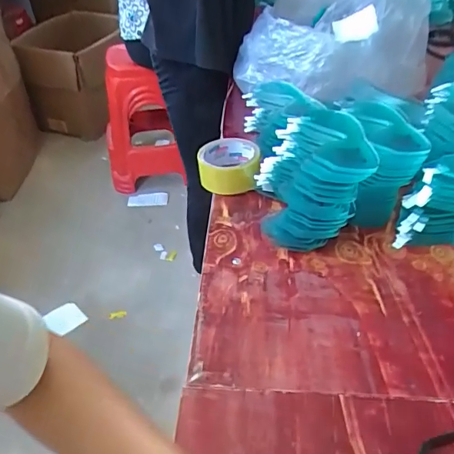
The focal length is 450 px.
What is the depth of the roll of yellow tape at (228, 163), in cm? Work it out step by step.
Endpoints: (198, 166), (260, 166)
Real size ≈ 9.4 cm
Size in the image = 260 - 198 = 62 px
Distance = focal length · real size / size in the image = 450 · 9.4 / 62 = 68.2 cm
